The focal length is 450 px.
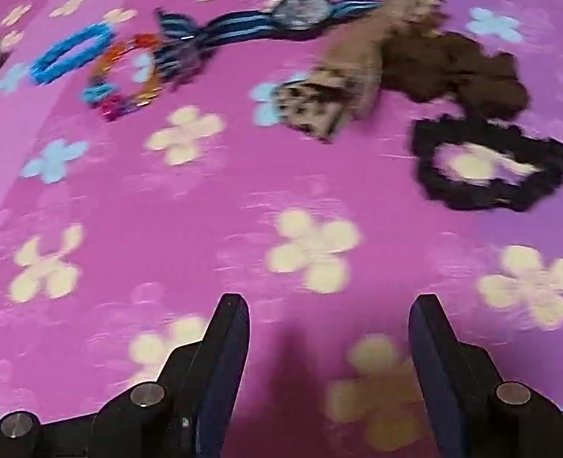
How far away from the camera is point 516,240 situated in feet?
0.567

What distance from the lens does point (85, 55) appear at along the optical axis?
0.969 ft

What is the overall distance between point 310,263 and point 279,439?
72 mm

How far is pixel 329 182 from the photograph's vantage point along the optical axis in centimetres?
20.5

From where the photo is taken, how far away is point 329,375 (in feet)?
0.524

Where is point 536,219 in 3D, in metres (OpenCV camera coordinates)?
(0.111, -0.003, 0.176)

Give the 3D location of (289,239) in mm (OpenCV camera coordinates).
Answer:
(4, 4, 193)

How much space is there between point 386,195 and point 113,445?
15.7cm

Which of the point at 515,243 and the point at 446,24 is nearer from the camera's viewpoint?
the point at 515,243

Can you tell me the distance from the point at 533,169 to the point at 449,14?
13.6 centimetres

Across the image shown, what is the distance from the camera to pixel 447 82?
0.682 ft

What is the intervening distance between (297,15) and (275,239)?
15.6cm

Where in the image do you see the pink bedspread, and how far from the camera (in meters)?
[318,243], 0.190 meters

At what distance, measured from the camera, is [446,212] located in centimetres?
18.6

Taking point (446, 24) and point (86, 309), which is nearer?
point (86, 309)

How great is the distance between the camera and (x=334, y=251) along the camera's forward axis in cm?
18.6

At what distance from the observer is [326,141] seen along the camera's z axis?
21.7 cm

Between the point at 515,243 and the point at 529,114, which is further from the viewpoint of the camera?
the point at 529,114
